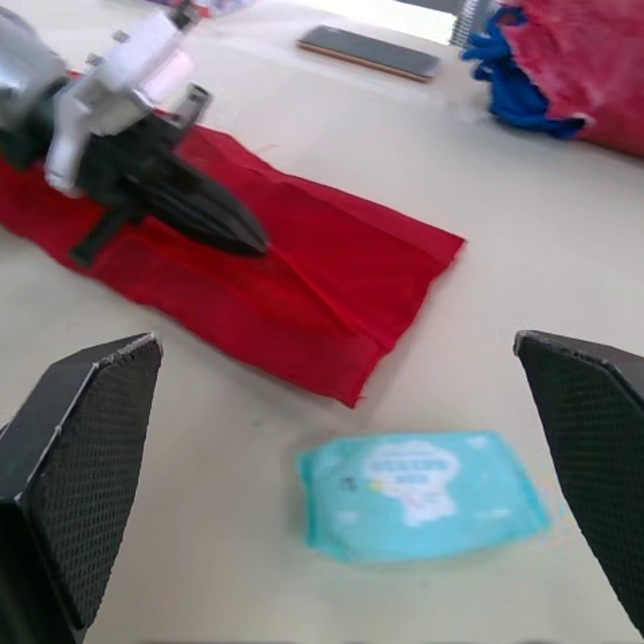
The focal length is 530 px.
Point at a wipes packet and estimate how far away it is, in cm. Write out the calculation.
Position in the image: (423, 490)
Opposite edges: (417, 434), (429, 558)
Apparent size = √((429 - 417)² + (558 - 434)²) = 125 px
Physical size ≈ 4.8 cm
Depth = focal length × physical size / apparent size = 530 × 4.8 / 125 = 20.4 cm
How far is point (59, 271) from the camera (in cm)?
30.3
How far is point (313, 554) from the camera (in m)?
0.204
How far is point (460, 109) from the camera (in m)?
0.512
